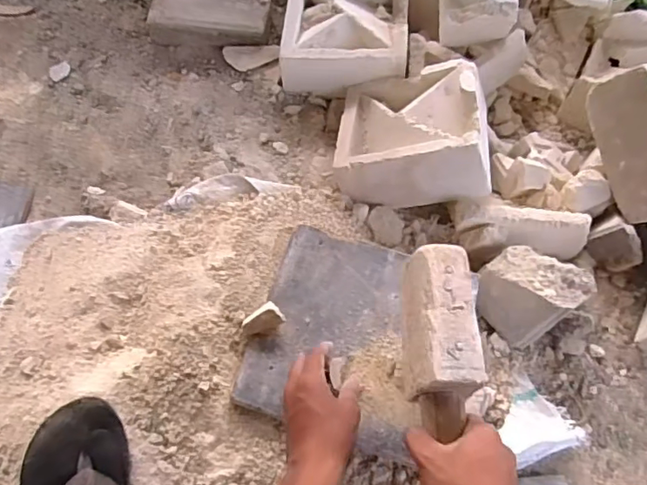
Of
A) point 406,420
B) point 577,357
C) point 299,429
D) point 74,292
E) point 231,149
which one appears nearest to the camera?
point 299,429

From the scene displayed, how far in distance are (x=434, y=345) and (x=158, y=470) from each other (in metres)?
0.327

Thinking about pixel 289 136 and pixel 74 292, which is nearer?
pixel 74 292

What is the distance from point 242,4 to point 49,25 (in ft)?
1.247

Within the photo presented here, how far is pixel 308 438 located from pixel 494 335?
0.341 meters

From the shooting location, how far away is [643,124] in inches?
29.46

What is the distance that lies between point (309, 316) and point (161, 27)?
0.598 metres

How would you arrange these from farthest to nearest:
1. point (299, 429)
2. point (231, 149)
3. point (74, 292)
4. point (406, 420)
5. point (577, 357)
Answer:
point (231, 149) → point (577, 357) → point (74, 292) → point (406, 420) → point (299, 429)

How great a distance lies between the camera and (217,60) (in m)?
0.960

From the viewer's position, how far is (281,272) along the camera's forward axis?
0.703m

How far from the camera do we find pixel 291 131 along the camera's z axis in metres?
0.898

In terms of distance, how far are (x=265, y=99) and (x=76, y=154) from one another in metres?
0.321

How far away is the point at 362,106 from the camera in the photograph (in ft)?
2.849

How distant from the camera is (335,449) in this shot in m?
0.498

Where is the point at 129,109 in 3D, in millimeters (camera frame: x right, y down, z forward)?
(-331, -227, 895)

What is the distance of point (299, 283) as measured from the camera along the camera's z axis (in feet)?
2.266

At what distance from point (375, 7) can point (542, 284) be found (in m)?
0.542

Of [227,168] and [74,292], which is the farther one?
[227,168]

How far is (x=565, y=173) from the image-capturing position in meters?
0.850

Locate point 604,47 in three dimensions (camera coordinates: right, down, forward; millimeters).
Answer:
(495, -351, 1013)

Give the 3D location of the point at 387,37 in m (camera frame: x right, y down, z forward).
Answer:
(0.096, -0.326, 0.866)

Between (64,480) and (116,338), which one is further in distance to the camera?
(116,338)

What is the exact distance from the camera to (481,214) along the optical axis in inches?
29.67
